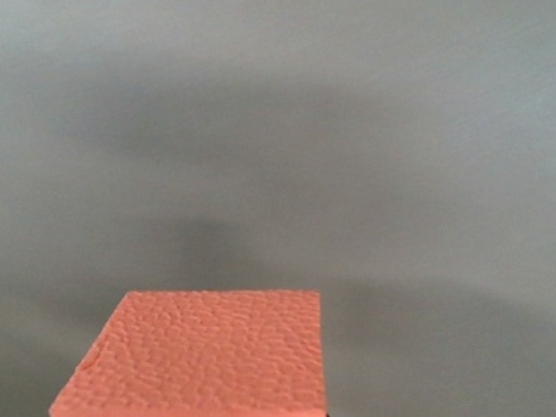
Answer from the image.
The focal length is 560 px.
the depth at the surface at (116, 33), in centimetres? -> I'd estimate 26.6 centimetres.
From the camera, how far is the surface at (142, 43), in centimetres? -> The depth is 26.5 centimetres.
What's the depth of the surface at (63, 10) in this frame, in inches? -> The camera is 10.6 inches from the surface at (63, 10).
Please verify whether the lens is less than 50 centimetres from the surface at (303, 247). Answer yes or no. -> Yes
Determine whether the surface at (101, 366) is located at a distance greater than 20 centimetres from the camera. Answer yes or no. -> No
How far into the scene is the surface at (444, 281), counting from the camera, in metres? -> Roughly 0.254 metres from the viewpoint.
